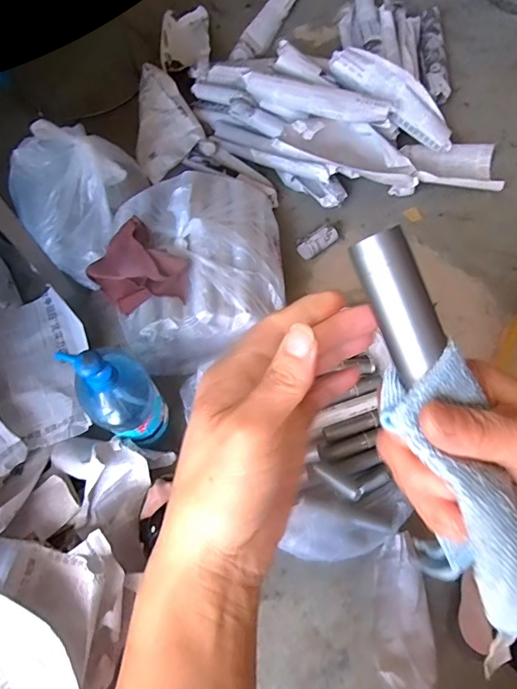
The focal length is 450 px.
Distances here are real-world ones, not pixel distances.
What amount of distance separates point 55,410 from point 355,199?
65.7 centimetres

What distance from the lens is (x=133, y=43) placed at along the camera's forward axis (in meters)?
0.99

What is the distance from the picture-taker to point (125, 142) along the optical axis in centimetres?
107.3

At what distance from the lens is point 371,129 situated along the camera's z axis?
84.3cm

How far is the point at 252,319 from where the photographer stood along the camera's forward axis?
27.11 inches

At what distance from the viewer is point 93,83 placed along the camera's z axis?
39.18 inches

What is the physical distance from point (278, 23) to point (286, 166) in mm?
445

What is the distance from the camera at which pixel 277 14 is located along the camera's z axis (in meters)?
1.04

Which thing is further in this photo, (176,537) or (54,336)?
(54,336)

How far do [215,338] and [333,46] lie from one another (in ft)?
2.62

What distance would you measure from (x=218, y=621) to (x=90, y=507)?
0.51 metres

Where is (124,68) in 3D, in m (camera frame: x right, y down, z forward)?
(-0.296, -0.612, 1.000)

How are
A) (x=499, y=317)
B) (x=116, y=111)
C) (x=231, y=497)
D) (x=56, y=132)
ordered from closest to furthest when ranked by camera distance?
(x=231, y=497) < (x=56, y=132) < (x=499, y=317) < (x=116, y=111)

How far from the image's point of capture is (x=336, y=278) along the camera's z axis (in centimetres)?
85.3

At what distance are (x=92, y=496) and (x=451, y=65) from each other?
3.682ft

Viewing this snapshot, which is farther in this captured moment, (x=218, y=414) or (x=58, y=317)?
(x=58, y=317)

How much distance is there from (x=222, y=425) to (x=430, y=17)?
46.47 inches

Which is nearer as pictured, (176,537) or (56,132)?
(176,537)

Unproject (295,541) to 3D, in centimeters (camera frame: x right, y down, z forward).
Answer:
(5.1, 27.1, 62.1)

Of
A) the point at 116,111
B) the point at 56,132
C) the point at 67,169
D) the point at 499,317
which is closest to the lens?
the point at 56,132

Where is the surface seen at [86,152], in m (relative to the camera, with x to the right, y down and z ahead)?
(-0.269, -0.300, 0.707)

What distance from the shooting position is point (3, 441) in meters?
0.67

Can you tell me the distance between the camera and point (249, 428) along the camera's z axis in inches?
7.45
